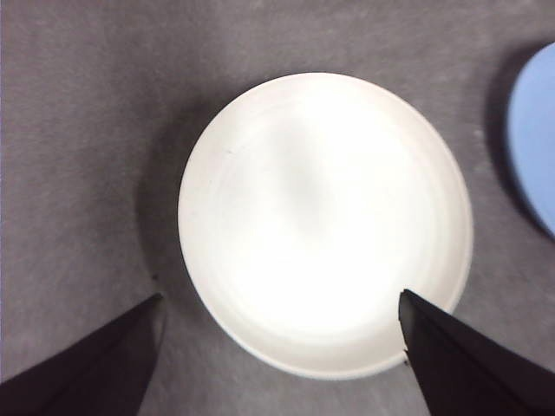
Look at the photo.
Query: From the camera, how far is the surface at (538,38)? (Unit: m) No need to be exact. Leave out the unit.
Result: 0.36
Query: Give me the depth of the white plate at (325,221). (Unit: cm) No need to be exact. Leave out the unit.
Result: 29
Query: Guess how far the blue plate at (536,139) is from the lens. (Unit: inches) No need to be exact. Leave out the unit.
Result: 13
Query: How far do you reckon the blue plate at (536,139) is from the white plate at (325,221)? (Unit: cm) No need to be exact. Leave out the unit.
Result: 19
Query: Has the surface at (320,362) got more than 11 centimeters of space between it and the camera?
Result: Yes
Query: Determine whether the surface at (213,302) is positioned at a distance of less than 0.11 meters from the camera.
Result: No
